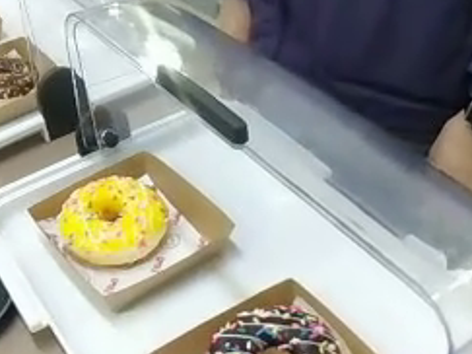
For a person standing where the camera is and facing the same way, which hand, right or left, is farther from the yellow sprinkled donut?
right
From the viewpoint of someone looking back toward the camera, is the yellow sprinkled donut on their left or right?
right
